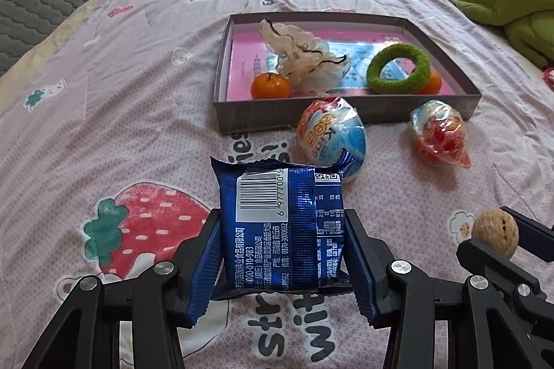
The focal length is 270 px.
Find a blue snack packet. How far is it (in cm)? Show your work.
Location: (283, 221)
Edges: (222, 225), (344, 224)
Span in pixels = sqrt((344 - 222)**2 + (225 - 224)**2) = 122 px
Real span ~ 5.0 cm
Depth = focal length * real span / span in pixels = 270 * 5.0 / 122 = 11.1 cm
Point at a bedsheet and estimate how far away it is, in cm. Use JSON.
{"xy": [104, 113], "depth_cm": 26.0}
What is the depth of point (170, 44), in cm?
36.4
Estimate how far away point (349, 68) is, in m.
0.289
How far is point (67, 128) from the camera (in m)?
0.240
